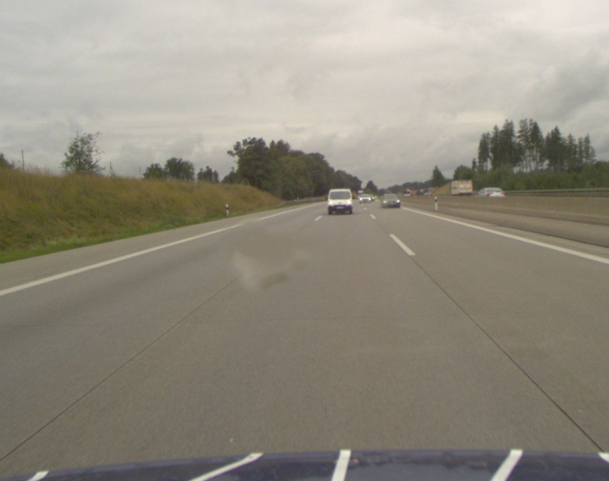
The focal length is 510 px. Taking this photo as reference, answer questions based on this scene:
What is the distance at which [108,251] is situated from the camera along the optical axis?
16.7 meters

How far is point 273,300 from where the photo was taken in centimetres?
824

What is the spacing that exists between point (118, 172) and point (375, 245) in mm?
28171

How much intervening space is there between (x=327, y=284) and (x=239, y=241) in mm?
9814

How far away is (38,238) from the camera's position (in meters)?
21.8

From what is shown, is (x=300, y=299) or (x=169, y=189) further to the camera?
(x=169, y=189)

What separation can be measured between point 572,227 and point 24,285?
54.2ft

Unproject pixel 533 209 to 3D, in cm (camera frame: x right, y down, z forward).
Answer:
(1086, -148, 2299)

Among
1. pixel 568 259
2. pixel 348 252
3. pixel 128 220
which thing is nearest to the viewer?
pixel 568 259

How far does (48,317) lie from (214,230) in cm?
1692

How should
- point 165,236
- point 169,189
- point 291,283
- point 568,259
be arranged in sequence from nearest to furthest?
point 291,283 < point 568,259 < point 165,236 < point 169,189

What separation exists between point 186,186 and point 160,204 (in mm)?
12955

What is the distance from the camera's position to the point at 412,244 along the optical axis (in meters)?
15.3

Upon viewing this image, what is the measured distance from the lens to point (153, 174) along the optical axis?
44.3 m

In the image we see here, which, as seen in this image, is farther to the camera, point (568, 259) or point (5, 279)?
point (5, 279)

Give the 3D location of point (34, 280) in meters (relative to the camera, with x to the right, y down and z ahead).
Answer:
(-5.70, 0.81, 11.49)

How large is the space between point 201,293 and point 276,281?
4.75 ft

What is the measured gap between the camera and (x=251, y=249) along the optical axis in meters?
15.7

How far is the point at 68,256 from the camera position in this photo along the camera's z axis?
1572cm

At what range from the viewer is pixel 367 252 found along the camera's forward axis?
13700 mm

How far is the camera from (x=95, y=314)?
25.6 feet

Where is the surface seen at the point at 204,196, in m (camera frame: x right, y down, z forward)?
(-9.85, -4.58, 52.30)

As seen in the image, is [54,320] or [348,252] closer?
[54,320]
